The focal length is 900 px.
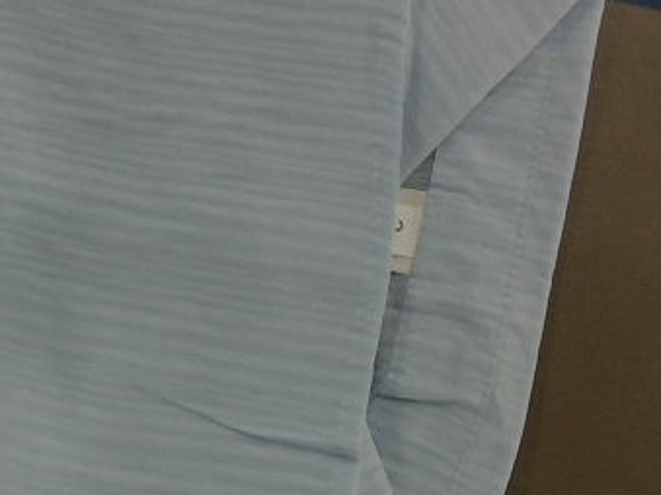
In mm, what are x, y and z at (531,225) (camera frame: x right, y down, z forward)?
(59, -7, 269)

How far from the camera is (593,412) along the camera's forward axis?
26.7cm

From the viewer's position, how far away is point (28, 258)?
0.858 ft

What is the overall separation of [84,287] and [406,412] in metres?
0.101

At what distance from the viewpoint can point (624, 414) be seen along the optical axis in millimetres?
267

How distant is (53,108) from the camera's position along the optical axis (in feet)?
0.869

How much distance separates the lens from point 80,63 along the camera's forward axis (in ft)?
0.874

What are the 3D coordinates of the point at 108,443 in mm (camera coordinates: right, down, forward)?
(-64, 57, 256)

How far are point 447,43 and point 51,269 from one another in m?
0.135

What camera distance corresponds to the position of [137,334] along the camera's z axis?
261mm

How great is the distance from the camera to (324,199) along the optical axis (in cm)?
26.5

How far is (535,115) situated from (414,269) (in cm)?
5.8

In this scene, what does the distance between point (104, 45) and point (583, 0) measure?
0.144 meters

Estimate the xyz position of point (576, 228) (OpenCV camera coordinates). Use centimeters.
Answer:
(7.2, -0.5, 27.1)

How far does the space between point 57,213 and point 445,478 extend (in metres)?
0.137

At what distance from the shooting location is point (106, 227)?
0.864 feet

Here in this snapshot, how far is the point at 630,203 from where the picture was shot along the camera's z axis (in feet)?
0.895

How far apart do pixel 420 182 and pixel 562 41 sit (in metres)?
0.059
